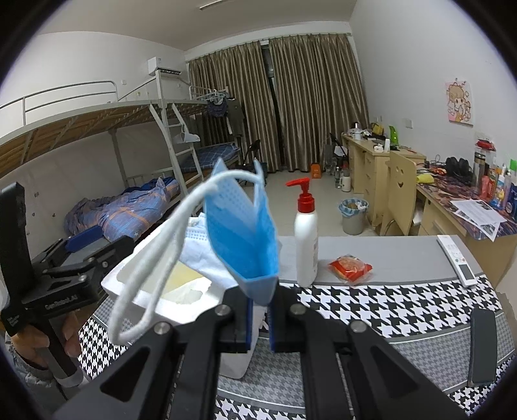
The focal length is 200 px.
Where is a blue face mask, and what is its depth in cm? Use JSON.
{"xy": [241, 229], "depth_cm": 9.3}
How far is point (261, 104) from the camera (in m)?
3.230
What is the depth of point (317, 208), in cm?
224.9
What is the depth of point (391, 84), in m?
1.554
